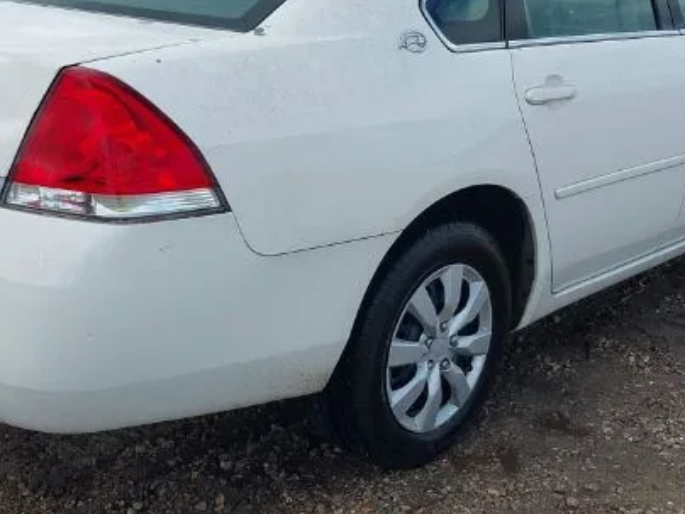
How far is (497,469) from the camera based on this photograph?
351 cm

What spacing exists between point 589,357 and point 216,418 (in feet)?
4.63

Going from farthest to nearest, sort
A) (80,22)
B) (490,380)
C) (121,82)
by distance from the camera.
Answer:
(490,380) → (80,22) → (121,82)

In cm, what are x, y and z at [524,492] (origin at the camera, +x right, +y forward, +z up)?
(51, 338, -66)

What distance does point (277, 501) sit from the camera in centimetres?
329

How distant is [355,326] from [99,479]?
0.87 meters

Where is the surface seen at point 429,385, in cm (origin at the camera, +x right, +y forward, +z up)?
(25, 342, -36)

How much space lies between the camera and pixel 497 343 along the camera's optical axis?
3.65 m

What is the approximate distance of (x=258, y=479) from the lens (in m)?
3.39

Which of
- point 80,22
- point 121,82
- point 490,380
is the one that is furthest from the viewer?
point 490,380

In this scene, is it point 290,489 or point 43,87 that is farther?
point 290,489

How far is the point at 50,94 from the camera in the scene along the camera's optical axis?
2.60 meters

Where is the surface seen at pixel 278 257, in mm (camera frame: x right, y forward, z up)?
(-150, 2807, 0)

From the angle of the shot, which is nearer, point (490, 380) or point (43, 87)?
point (43, 87)

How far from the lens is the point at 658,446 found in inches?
144

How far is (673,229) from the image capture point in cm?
432

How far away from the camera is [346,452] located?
136 inches

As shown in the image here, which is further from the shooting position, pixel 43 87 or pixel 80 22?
pixel 80 22

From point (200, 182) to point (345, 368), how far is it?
0.78 m

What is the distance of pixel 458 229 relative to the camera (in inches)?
131

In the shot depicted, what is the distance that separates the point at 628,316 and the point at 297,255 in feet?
7.32

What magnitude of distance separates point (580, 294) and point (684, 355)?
63cm

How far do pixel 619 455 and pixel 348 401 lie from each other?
0.92m
